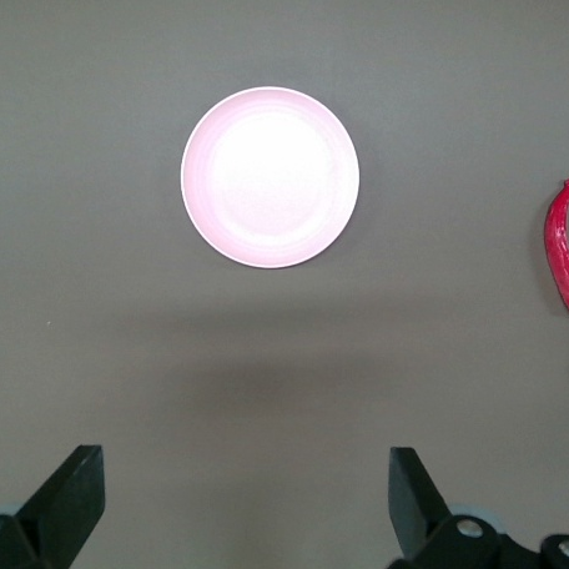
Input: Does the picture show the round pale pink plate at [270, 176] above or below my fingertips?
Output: above
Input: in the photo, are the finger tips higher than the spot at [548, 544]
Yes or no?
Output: yes
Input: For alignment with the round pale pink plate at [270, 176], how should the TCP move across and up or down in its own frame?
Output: right: 0 mm, then up: 139 mm
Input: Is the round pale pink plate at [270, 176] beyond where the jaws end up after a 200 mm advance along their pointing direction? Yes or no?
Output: yes
